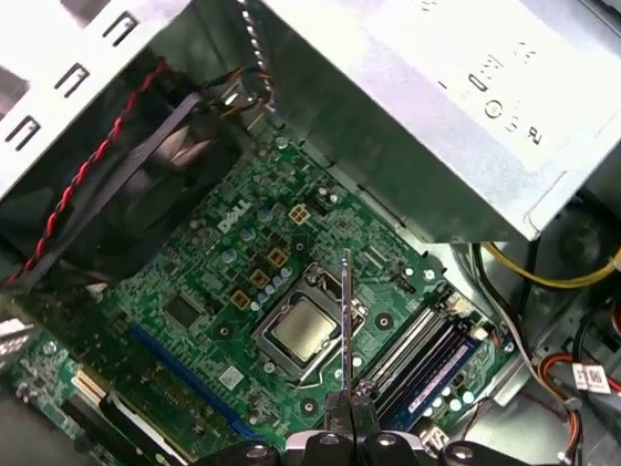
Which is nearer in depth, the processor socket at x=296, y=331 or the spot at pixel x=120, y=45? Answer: The spot at pixel x=120, y=45
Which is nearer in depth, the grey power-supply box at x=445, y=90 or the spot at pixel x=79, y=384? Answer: The grey power-supply box at x=445, y=90
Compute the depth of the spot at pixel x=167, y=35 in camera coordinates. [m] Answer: ~0.172 m
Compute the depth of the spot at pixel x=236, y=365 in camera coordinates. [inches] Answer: ~11.4 in
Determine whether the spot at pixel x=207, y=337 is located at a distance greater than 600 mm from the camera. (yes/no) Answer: No
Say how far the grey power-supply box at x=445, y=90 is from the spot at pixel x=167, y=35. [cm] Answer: ~10.8 cm
